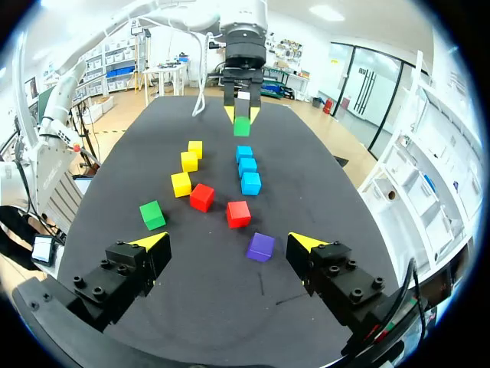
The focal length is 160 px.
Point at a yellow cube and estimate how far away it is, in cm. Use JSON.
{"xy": [181, 180], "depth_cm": 26.5}
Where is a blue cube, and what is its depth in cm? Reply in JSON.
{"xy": [250, 179], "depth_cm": 29.2}
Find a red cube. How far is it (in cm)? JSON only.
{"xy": [239, 216], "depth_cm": 23.2}
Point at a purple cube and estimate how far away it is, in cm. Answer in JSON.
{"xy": [261, 247], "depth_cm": 20.0}
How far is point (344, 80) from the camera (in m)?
3.004
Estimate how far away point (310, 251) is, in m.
0.076
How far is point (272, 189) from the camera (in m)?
0.322
